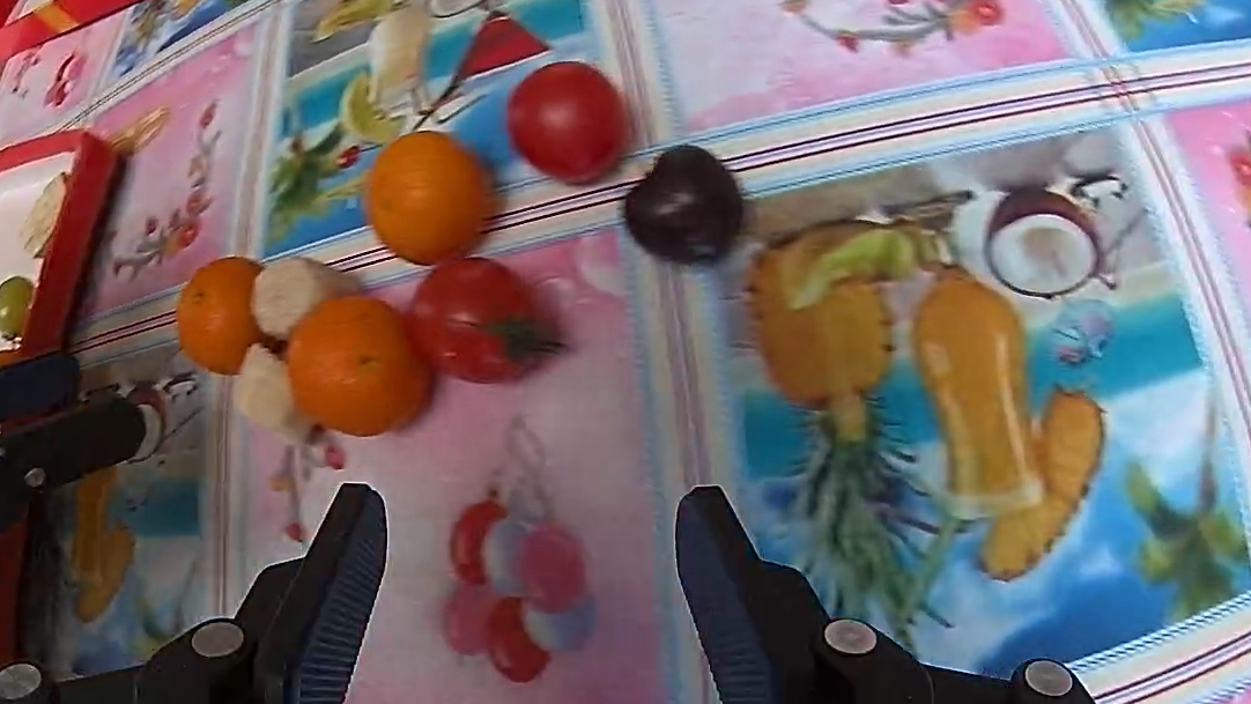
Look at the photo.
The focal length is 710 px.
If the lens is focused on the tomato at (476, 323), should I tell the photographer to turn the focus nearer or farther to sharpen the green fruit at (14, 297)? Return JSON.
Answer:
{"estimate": "farther"}
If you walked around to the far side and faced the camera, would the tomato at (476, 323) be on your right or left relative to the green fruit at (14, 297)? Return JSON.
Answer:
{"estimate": "left"}
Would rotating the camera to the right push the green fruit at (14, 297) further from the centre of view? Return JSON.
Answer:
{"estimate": "yes"}
